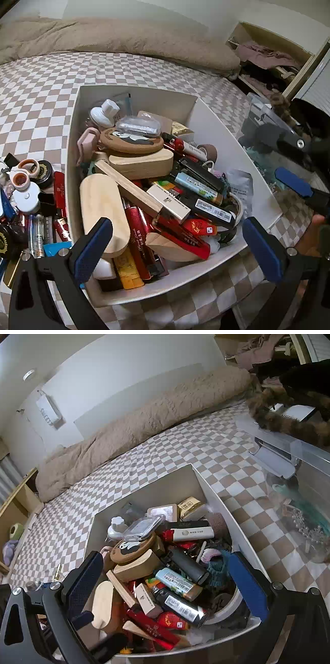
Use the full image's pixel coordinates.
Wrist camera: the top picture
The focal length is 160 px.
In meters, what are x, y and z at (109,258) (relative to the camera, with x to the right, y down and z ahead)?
(-0.055, 0.087, 0.122)

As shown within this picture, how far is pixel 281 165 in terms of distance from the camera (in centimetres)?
26.7

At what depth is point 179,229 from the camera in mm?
155

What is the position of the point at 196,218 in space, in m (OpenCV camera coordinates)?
(0.039, 0.067, 0.185)

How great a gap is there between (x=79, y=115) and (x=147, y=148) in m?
0.144

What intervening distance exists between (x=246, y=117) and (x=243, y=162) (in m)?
0.184

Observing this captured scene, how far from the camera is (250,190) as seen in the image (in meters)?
0.218

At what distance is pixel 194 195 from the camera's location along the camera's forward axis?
0.196 metres

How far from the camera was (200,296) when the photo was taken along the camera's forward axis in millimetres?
165

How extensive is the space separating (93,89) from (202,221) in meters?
0.277

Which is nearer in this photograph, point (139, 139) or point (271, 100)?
point (139, 139)

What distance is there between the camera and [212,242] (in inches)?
7.22

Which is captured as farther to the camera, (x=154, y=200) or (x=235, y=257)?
(x=235, y=257)

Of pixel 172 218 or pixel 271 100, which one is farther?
pixel 271 100

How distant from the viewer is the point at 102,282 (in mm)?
119

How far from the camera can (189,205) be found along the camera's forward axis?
0.596 feet

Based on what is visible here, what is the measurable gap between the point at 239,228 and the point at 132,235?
17.3 cm
